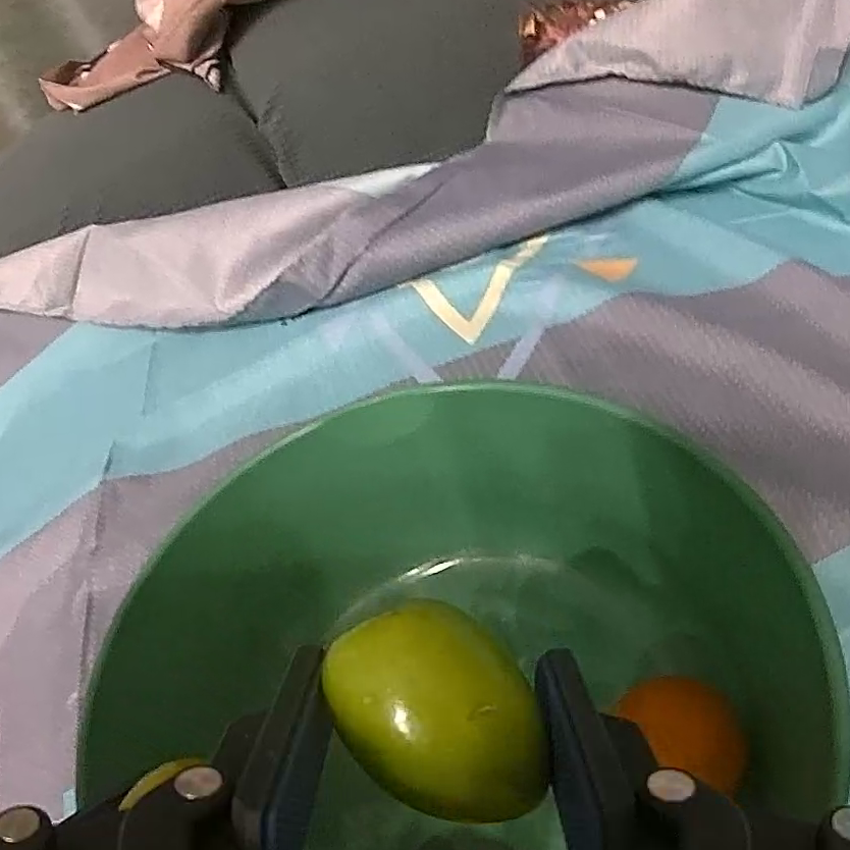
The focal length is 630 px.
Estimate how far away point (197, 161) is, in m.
0.417
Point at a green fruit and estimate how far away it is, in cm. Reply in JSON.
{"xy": [429, 699], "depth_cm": 9.4}
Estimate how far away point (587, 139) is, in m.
0.342
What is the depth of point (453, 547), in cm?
22.7
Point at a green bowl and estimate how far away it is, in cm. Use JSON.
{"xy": [560, 516], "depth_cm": 20.4}
